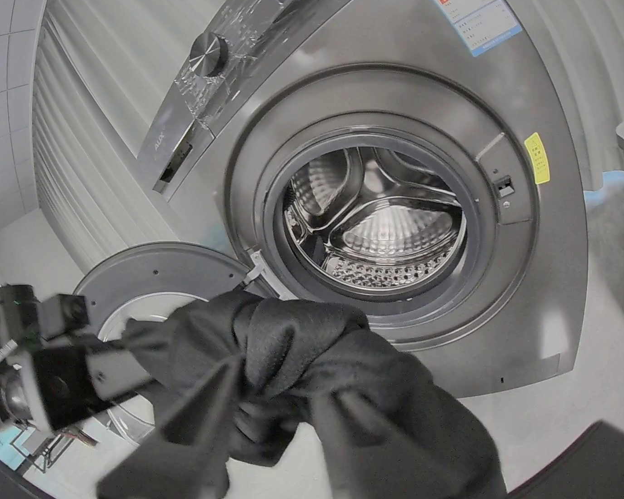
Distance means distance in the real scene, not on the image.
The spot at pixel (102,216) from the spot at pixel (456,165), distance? 232.9 cm
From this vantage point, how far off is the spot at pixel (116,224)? 147.1 cm
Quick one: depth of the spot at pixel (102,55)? 69.7 cm
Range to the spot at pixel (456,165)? 23.9 cm
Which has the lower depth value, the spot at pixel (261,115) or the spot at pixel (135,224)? The spot at pixel (261,115)
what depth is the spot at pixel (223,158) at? 32.0 cm
